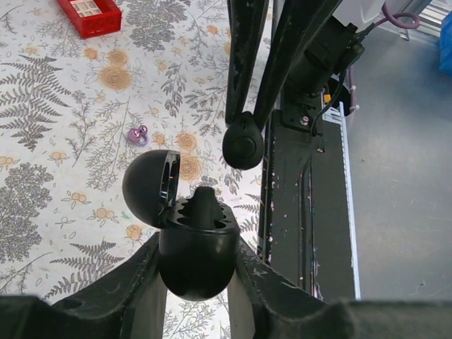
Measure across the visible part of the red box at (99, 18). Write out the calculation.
Actual size ≈ 7.5 cm
Endpoints: (69, 18), (121, 18)
Apparent size = 121 - 69 = 52 px
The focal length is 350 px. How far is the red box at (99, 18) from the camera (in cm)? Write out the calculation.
Distance = focal length * actual size / apparent size = 350 * 7.5 / 52 = 50.5 cm
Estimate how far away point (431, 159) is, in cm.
60.1
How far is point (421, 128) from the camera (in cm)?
63.1
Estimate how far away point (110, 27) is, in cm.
53.0
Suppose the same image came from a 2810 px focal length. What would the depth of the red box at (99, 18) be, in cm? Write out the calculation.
Distance = focal length * actual size / apparent size = 2810 * 7.5 / 52 = 405.3 cm
